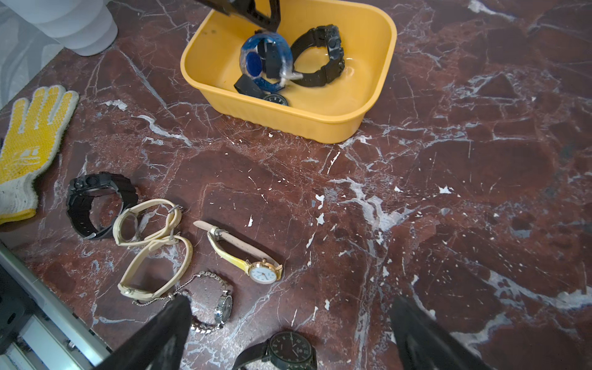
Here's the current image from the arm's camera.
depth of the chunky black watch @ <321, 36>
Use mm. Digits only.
290
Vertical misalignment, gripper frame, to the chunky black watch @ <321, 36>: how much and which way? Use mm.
132 up
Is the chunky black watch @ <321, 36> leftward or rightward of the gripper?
right
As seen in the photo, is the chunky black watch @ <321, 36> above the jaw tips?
yes
